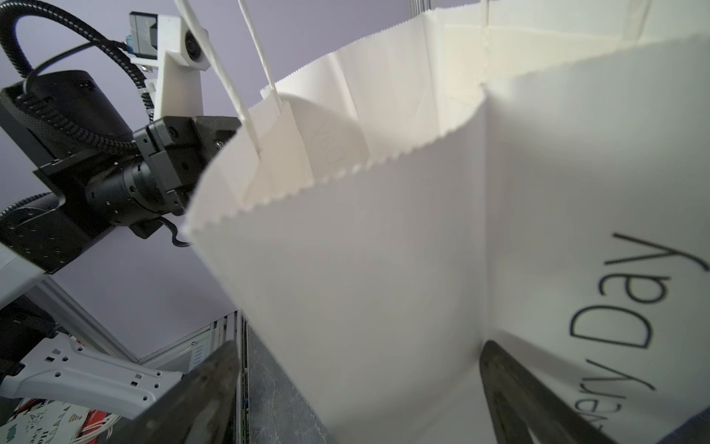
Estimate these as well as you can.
Estimate how far from the lens the spot at pixel <228, 423> is. Use centimeters.
Approximately 49.1 cm
In terms of depth, which comes first from the camera: the spot at pixel <134, 39> or the spot at pixel <519, 424>?
The spot at pixel <519, 424>
How far does the camera sit from the spot at pixel <507, 115>, in centimeters?
Approximately 6.2 cm
The spot at pixel <128, 155> or the spot at pixel <117, 318>, which one's closer?
The spot at pixel <128, 155>
I want to know how far the spot at pixel <527, 398> is from the camera. Use centimeters.
Approximately 7.0 cm
